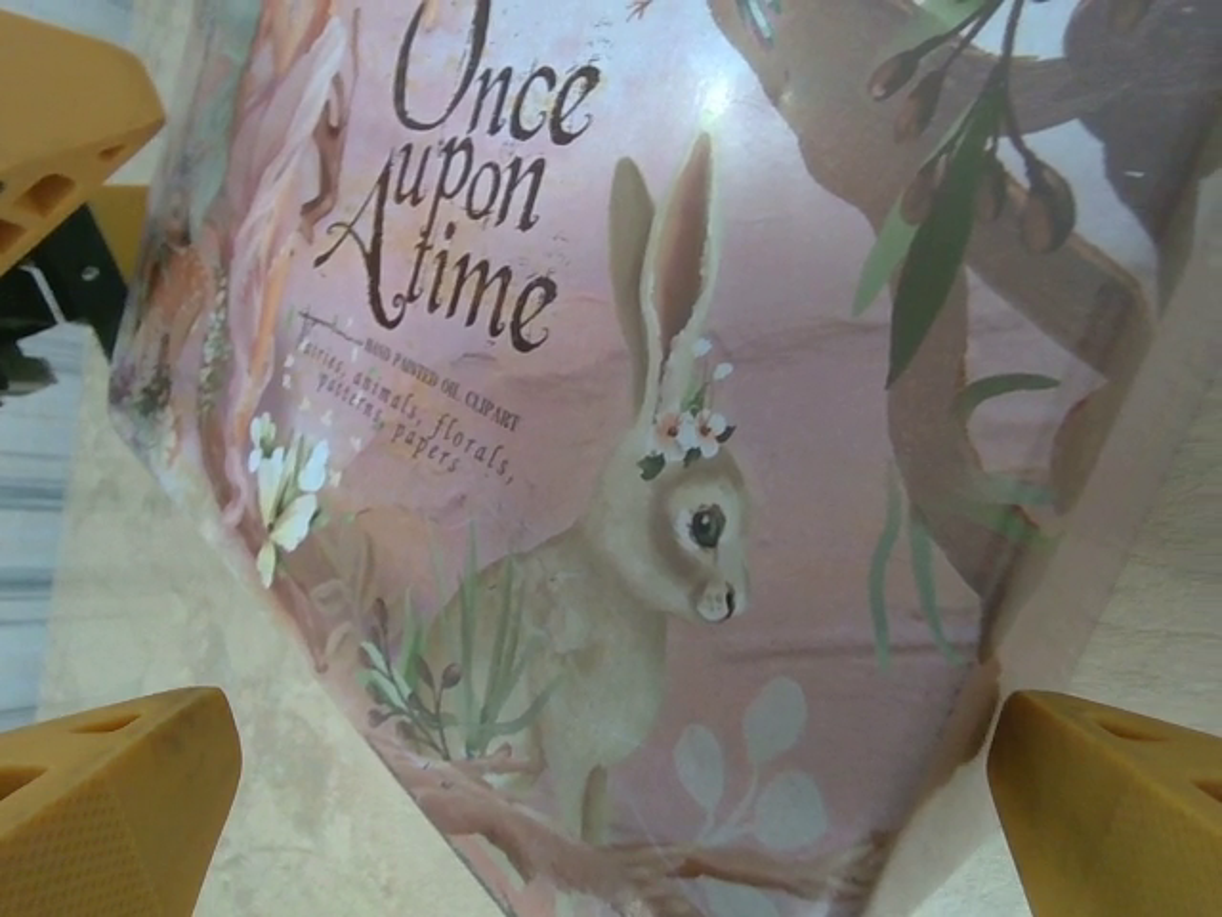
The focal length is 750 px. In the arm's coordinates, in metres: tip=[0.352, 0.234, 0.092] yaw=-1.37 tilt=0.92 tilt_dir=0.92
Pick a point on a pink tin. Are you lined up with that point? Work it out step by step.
Pink tin: pixel (631, 383)
Where the gripper would land if lowered vertically: (612, 725)
Gap right in the image ≈ 0.010 m
Gap up in the image ≈ 0.040 m
Image right, in the arm's axes = (cos(yaw), sin(yaw)) = (cos(-1.37), sin(-1.37)) = (0.199, -0.980)
Image up, in the arm's axes = (-sin(yaw), cos(yaw)) = (0.980, 0.199)
Move = gap right × image right + gap up × image up = 0.010 × (0.199, -0.980) + 0.040 × (0.980, 0.199) = (0.041, -0.002) m
Target = tip + move = (0.352, 0.234) + (0.041, -0.002) = (0.393, 0.232) m
Distance to move = √(0.041² + (-0.002)²) = 0.041 m
Lined up (within 0.02 m)? 0.041 ≥ 0.02, so no
